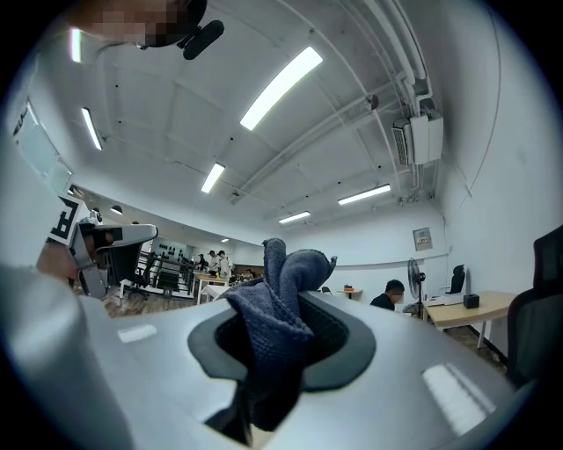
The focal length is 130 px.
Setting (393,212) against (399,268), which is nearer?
(399,268)

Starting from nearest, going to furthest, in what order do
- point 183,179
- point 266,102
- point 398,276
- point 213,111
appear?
point 266,102
point 213,111
point 398,276
point 183,179

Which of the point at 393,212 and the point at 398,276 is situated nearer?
the point at 398,276

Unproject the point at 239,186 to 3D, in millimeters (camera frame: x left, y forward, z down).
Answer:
(1265, 3895, -1172)

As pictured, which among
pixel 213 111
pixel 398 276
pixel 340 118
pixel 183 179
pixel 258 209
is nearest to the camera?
pixel 340 118

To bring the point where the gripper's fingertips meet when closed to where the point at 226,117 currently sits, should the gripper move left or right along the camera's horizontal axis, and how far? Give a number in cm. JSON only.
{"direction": "left", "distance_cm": 102.1}

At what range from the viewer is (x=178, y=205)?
132.94 inches

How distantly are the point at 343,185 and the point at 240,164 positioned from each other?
8.883 feet

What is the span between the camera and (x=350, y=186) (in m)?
3.214

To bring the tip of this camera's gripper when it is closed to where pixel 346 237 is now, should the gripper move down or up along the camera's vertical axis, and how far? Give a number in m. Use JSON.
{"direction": "down", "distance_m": 0.366}

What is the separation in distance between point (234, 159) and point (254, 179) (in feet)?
2.464

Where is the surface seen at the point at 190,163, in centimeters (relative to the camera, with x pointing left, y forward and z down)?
(246.3, 301.2, -168.7)

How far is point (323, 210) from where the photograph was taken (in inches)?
175.47

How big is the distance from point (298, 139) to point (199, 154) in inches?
96.51

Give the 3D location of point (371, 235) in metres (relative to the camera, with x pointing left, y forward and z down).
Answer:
(-2.659, 3.435, 0.303)

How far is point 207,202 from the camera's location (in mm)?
4026

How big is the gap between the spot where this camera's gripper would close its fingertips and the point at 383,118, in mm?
2743

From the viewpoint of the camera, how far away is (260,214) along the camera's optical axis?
533.8 centimetres

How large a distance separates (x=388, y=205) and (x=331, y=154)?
2.383 metres

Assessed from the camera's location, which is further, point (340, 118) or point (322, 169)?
point (322, 169)

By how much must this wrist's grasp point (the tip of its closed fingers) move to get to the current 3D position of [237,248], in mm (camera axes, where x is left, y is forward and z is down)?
(2180, 6281, 1125)

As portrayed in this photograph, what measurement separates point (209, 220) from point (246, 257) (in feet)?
9.664

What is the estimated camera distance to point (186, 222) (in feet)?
11.465

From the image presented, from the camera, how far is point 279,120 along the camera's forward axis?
2.006 m

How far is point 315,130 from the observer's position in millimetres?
2036

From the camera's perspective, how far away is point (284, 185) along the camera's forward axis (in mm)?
3552

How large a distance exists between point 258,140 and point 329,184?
80.56 inches
